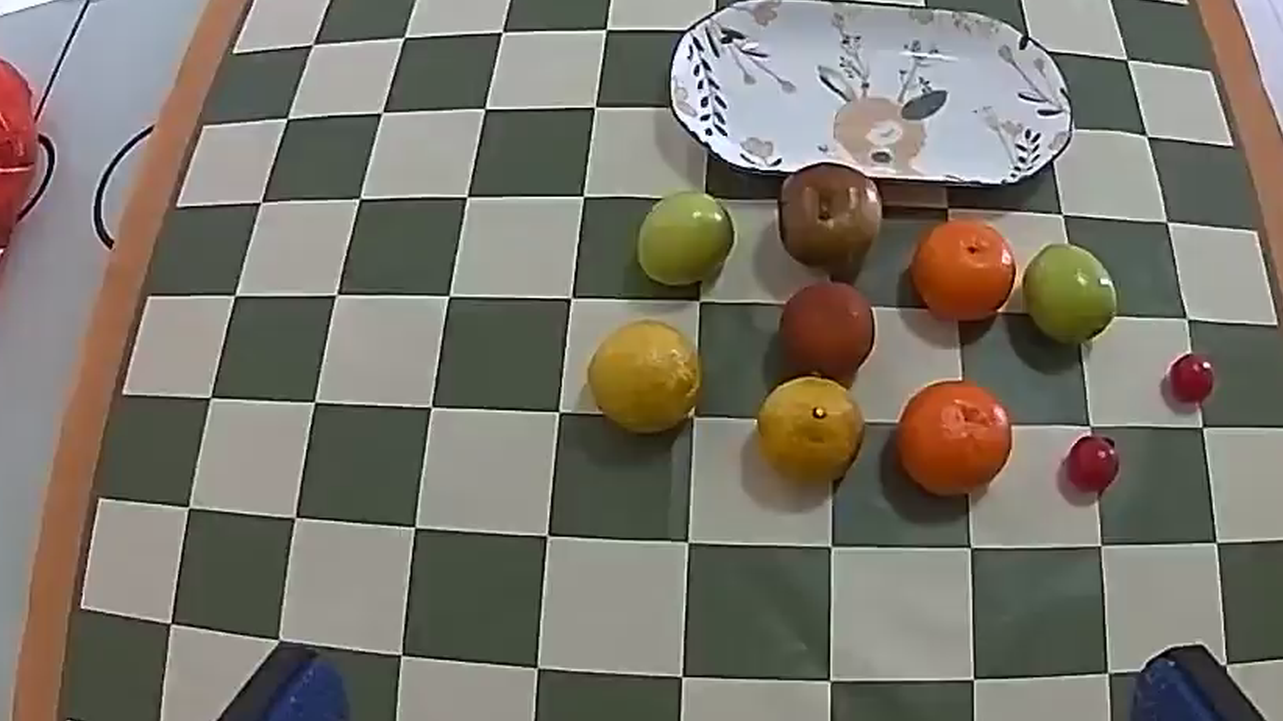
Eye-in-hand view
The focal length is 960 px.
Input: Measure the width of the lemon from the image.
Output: about 6.5 cm
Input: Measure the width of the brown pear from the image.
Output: about 6.1 cm
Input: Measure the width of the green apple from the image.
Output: about 5.6 cm
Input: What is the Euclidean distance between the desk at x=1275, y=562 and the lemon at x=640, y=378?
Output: about 40.9 cm
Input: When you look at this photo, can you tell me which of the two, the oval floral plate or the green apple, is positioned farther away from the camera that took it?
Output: the oval floral plate
